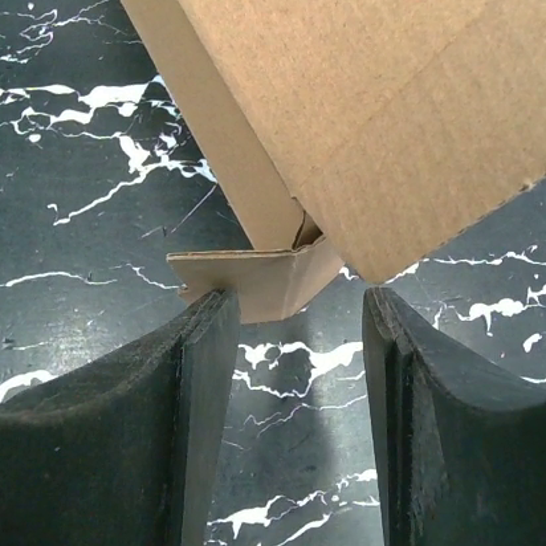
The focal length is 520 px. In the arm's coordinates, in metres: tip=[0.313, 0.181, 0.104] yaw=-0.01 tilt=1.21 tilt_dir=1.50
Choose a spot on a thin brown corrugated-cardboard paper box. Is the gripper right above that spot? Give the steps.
Thin brown corrugated-cardboard paper box: pixel (374, 76)
Where the gripper would land: (296, 299)
Error right in the picture ≈ 0.003 m
Error up in the picture ≈ 0.024 m
Picture right, in the arm's axes = (cos(yaw), sin(yaw)) = (cos(-0.01), sin(-0.01)) = (1.000, -0.010)
Picture up, in the arm's axes = (-sin(yaw), cos(yaw)) = (0.010, 1.000)
Move = error right · picture right + error up · picture up = 0.003 · (1.000, -0.010) + 0.024 · (0.010, 1.000) = (0.003, 0.024) m
Goal = tip + move = (0.313, 0.181) + (0.003, 0.024) = (0.316, 0.205) m
Length of the move = √(0.003² + 0.024²) = 0.024 m
Lined up (within 0.02 m)? 0.024 ≥ 0.02, so no
